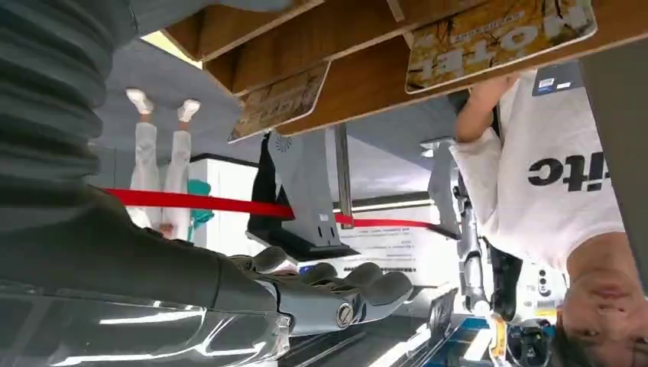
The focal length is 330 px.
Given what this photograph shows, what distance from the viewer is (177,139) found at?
2206 mm

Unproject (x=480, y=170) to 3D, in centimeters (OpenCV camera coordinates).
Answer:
(38.7, -3.8, 81.9)

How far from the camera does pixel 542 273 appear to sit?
166.6 cm

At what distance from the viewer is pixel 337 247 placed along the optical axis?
1453 millimetres

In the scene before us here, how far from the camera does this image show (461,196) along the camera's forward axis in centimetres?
183.9

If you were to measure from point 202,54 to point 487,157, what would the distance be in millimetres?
792

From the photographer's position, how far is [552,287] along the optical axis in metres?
1.653

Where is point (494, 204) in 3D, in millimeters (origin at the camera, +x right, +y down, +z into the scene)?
(415, 45, 806)

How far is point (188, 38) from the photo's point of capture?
0.171m

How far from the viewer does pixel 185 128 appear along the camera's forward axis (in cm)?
228.5

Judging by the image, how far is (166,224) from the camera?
1.886 m

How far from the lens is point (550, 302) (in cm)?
164.7

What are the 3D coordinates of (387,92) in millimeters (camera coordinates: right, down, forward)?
(35, -52, 185)
